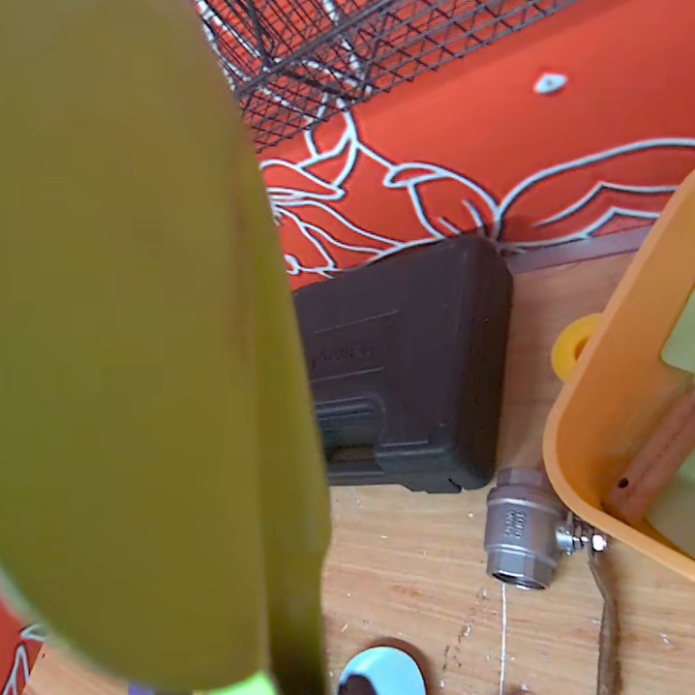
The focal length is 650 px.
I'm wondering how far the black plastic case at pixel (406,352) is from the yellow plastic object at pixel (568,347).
11.5 centimetres
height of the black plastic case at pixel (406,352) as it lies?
6.8 centimetres
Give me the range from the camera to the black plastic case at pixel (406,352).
50.6 centimetres
